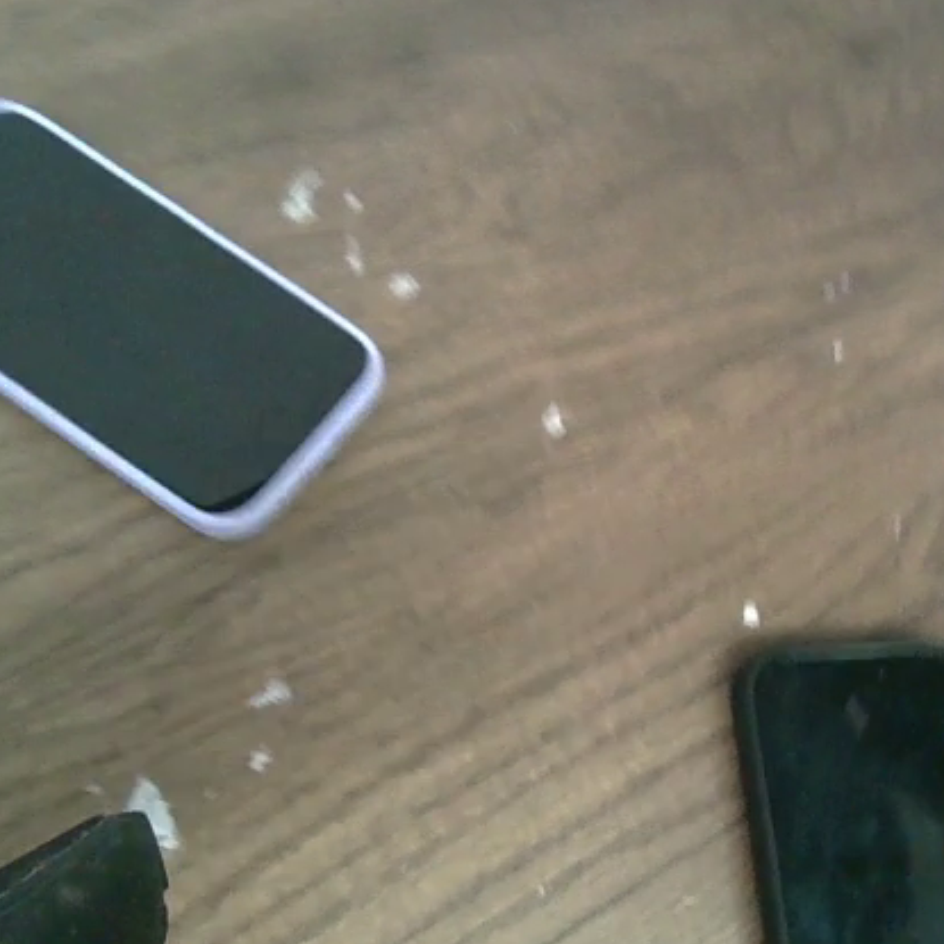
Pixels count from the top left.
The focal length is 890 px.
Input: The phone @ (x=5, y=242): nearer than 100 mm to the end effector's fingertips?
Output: No
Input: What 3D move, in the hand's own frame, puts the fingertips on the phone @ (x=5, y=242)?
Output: 163 mm left, then 43 mm up, then 195 mm forward
